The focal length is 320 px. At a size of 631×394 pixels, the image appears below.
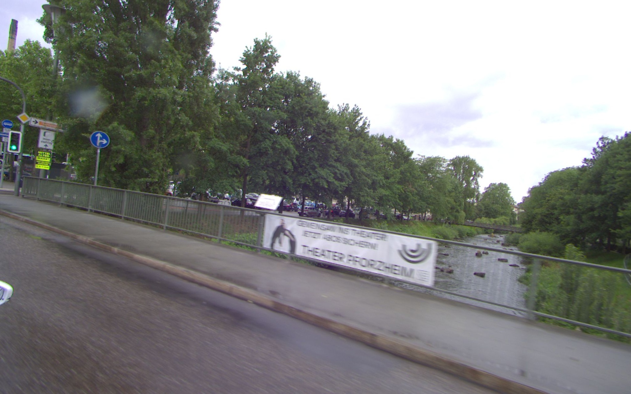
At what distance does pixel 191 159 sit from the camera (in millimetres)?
25636

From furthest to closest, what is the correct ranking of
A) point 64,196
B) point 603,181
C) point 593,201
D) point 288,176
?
point 593,201
point 603,181
point 288,176
point 64,196

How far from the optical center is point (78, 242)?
754cm

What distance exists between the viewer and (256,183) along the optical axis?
2587 cm

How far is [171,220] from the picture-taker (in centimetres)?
978

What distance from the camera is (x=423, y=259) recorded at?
5.89m

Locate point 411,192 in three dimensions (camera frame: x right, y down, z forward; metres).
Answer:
(17.01, -2.37, 58.14)

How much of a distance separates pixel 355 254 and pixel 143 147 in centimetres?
1764

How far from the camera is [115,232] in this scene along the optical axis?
28.3 ft

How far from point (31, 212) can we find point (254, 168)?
53.9ft

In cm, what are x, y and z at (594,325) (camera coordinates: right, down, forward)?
(1209, 502, 1411)

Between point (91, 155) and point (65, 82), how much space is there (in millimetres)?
3300

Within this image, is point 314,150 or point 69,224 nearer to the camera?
point 69,224

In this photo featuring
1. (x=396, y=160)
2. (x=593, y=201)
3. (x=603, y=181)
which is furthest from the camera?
(x=396, y=160)

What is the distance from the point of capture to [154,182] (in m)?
16.7

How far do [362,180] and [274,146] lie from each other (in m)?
15.6

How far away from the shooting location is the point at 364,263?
6.47m

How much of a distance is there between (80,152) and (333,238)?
1646 centimetres

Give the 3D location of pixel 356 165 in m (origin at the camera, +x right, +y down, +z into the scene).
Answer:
(4.44, -4.34, 36.30)

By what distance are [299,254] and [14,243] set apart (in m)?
5.83

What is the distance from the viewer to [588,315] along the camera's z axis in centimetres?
1396

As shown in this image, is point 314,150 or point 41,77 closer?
point 41,77

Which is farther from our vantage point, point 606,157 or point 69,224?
point 606,157
